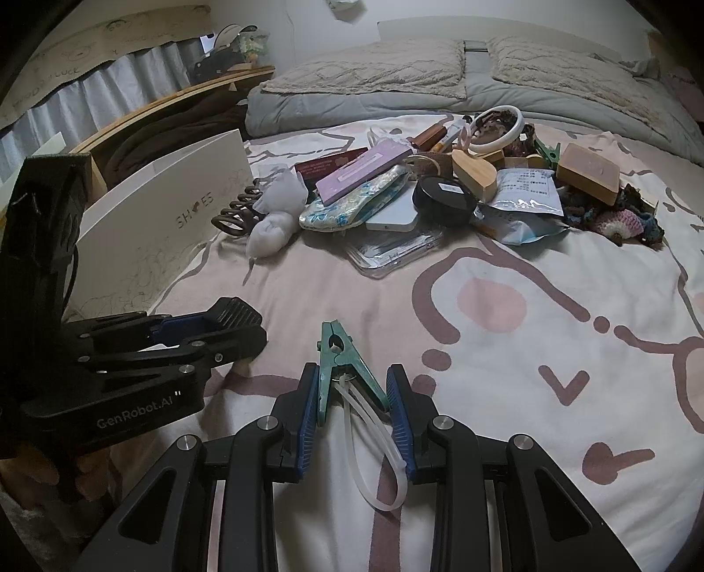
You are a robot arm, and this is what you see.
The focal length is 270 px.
**Need the closer of the surface at (470, 138) and the green clip at (346, 361) to the camera.**
The green clip at (346, 361), I think.

**Can you tell how far the surface at (380, 93) is from the camera, in inches?**
25.3 inches, roughly.

**Distance of the surface at (486, 276) from the lens, in inches?**
Maybe 6.2 inches.

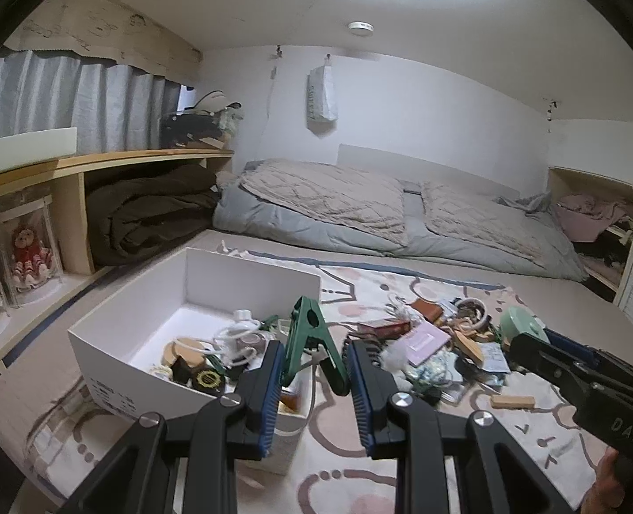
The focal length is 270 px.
**Need the closer of the tape measure at (520, 326) and the white box at (139, 304) to the camera.**
The tape measure, I think.

**Can you tell how far the surface at (136, 357) is from the camera, in inches?**
12.6 inches, roughly.

**Distance of the green spring clamp at (310, 337) from the lens, in inches?**
Maybe 4.5 inches.

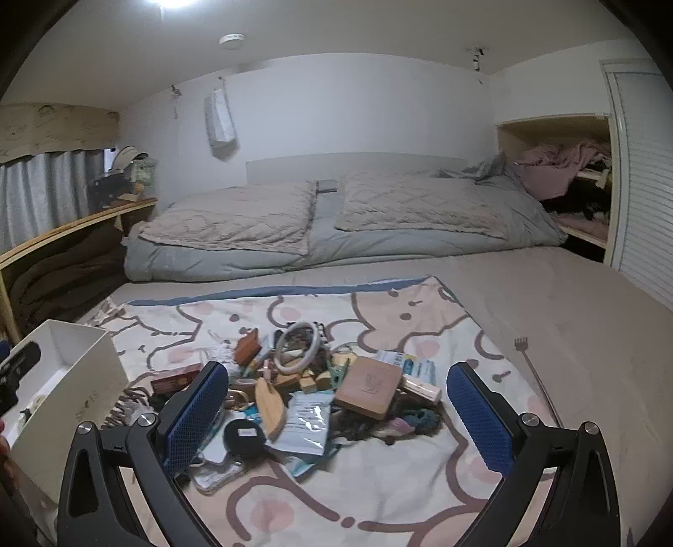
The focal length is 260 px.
**Need the closer of the black round case at (245, 436) and the brown block at (369, 387) to the camera.**
The black round case, I think.

**Can you tell how far the surface at (306, 278) is from the camera, in inches?**
31.2 inches, roughly.

**Distance of the surface at (305, 297) from the lens, in inches?**
Maybe 22.6 inches.

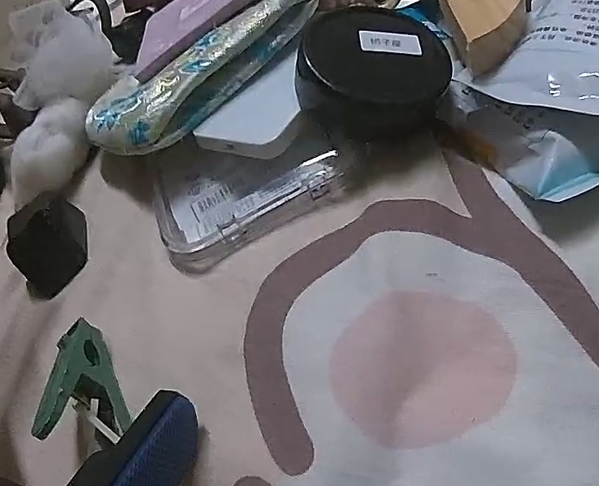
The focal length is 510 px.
**Need the closer of the surface at (562, 183) and the round black tin at (375, 69) to the camera.**
The surface at (562, 183), I think.

**Can you tell how far the green clip at (80, 376) is from the camera, in inches?**
4.9 inches, roughly.

**Distance of the surface at (145, 259) from the lens, in inches?**
Maybe 6.5 inches.

